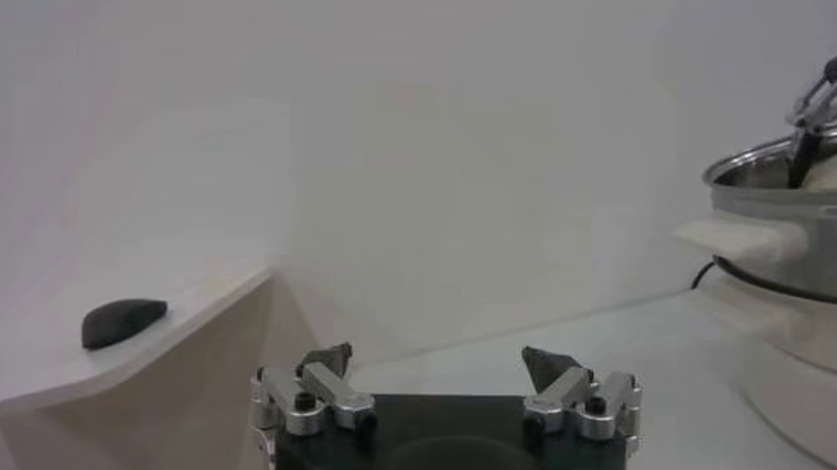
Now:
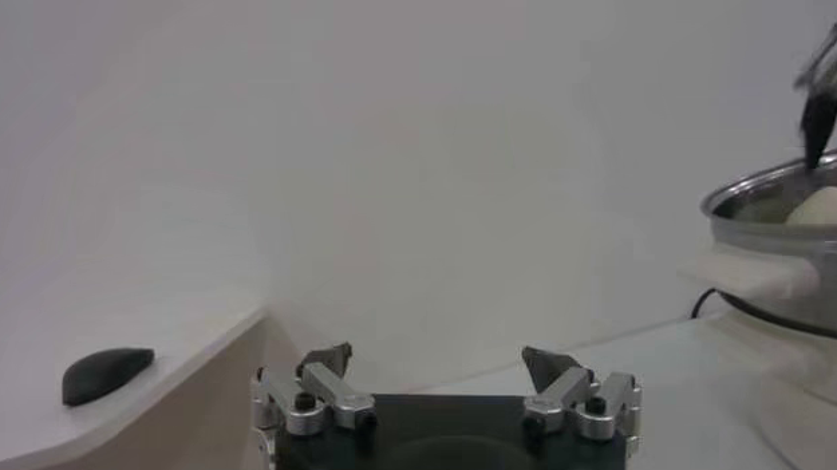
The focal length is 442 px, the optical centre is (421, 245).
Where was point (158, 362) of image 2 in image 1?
[171, 313]
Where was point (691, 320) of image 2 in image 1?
[691, 291]
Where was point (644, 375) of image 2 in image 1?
[640, 343]
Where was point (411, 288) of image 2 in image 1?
[416, 252]
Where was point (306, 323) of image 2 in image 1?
[312, 283]
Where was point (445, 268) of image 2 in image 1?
[449, 234]
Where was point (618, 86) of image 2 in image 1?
[630, 54]
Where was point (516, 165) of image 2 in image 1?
[523, 133]
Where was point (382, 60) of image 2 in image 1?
[393, 22]
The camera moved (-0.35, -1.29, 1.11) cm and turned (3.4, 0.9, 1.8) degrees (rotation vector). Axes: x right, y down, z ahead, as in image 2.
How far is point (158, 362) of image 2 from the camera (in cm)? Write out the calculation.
Same point in image 1: (171, 313)
Lens distortion: small
Without the rotation = (171, 313) rotated by (-3.4, -0.9, -1.8) degrees = (162, 349)
Shift in y = 349 - 362 = -13 px
Pixels from centre = 349 - 245 = 104 px
Depth = (focal length * move down - pixels from centre * move ahead) / shift = (442 * (-1.29) - 104 * 1.11) / (-13) = (-570.18 - 115.44) / (-13) = -685.62 / (-13) = 52.7 cm
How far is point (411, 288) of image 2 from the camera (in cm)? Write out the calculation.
Same point in image 1: (416, 252)
Lens distortion: small
Without the rotation = (416, 252) rotated by (-3.4, -0.9, -1.8) degrees = (410, 279)
Shift in y = 279 - 288 = -9 px, too small to triangulate
Estimated depth: about 65.8 cm
